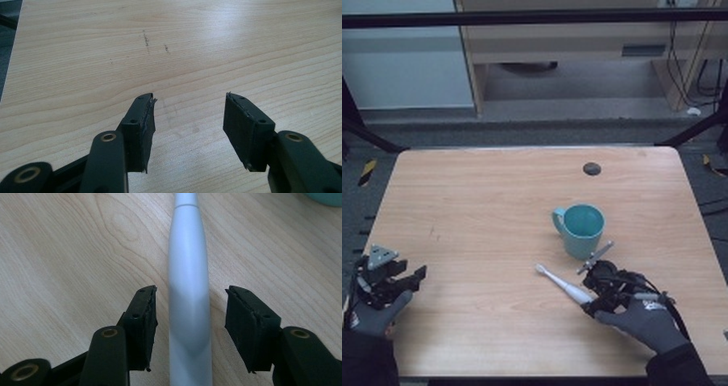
Q: How far does the camera sit from the toothbrush at 188,297, in metres?
A: 0.108 m
Q: Give the depth of the surface at 226,319 relative to the camera. Use metres.
A: 0.099 m
Q: How far back from the lens is the surface at 191,219, in metres?
A: 0.113 m
